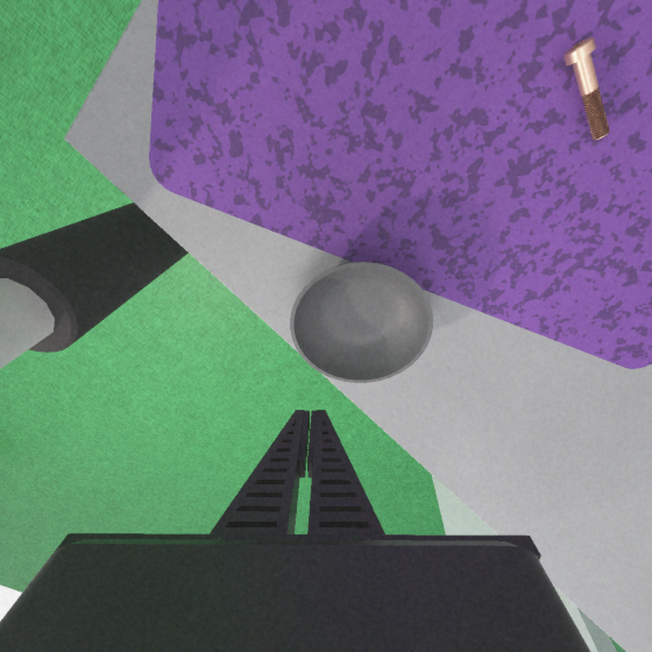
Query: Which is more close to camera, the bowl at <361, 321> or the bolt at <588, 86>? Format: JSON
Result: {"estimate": "bolt"}
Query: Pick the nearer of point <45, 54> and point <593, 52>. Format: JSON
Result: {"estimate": "point <593, 52>"}
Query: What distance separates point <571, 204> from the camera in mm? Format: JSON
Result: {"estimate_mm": 208}
